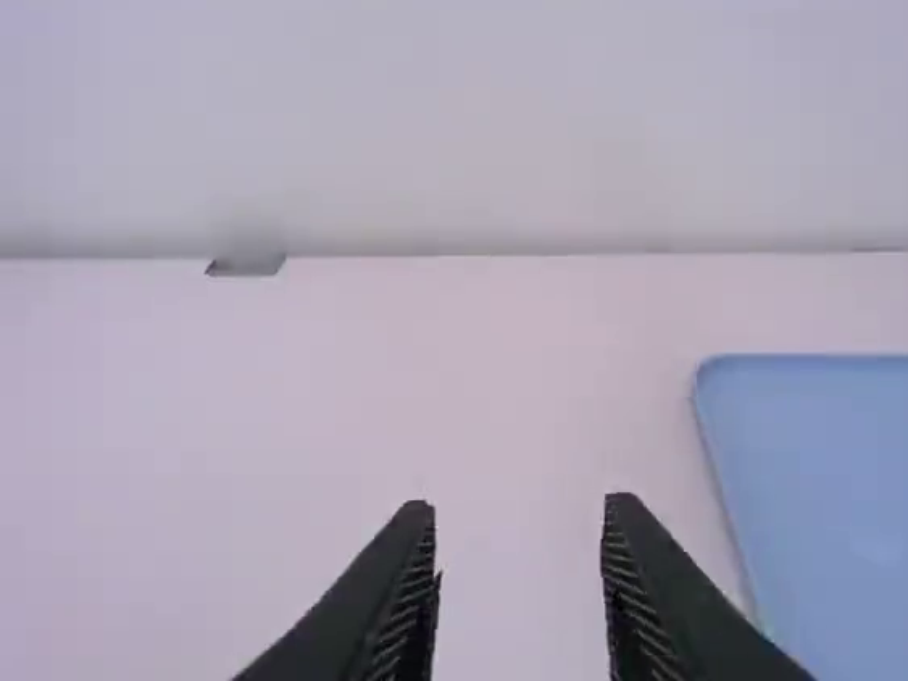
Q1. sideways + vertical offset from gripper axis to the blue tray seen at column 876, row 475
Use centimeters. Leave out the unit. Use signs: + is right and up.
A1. (21, -18)

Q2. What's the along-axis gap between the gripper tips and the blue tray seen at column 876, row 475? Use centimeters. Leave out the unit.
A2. 22

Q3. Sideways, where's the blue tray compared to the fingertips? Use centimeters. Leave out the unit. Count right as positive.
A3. 21

